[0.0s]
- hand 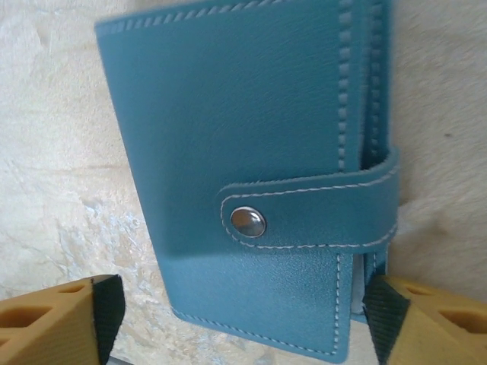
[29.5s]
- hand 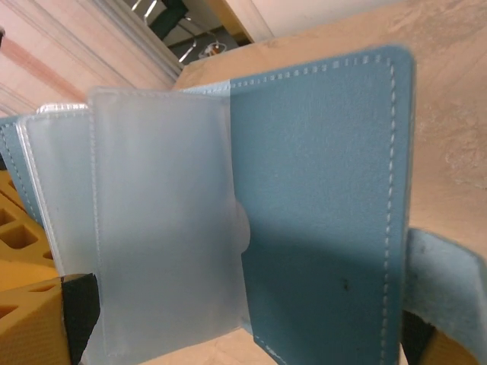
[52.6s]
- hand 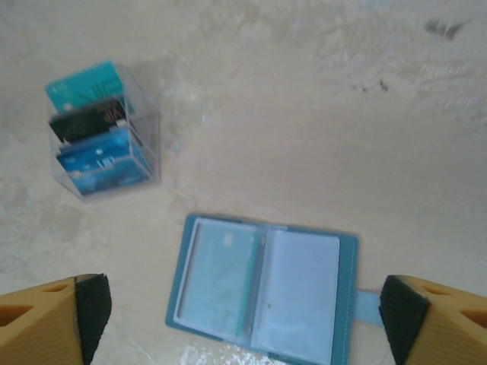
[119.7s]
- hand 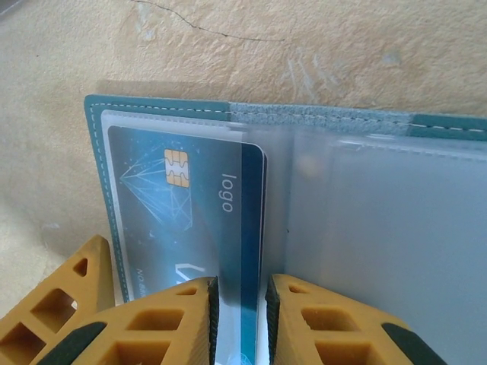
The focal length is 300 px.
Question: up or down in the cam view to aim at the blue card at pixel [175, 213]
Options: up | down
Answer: up

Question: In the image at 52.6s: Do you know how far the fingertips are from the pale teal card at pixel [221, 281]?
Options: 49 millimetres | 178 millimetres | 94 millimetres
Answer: 178 millimetres

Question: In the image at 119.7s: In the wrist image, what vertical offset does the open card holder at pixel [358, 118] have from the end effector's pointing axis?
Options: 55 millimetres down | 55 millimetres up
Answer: 55 millimetres up

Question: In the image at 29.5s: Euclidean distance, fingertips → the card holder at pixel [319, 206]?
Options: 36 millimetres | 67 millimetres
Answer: 36 millimetres

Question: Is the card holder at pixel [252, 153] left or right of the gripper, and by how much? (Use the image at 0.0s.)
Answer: 2 millimetres right

